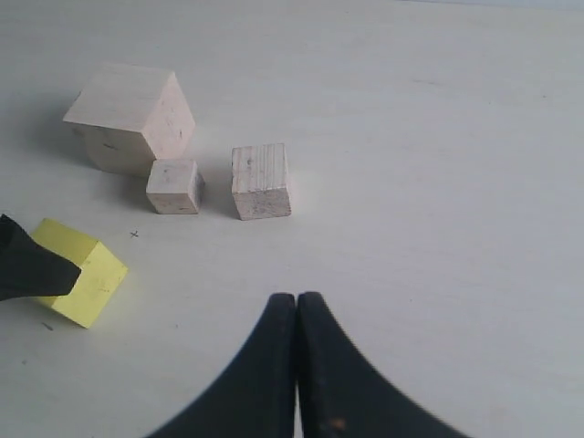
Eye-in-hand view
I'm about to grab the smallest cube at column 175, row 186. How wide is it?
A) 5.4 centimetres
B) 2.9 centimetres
A)
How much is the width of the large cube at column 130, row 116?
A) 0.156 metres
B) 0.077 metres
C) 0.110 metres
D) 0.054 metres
C)
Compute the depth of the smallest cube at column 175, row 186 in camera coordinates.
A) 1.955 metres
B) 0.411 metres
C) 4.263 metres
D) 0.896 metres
B)
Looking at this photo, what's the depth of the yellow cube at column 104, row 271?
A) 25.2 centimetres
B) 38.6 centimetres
B)
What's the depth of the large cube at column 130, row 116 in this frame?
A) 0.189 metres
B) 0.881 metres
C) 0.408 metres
C)
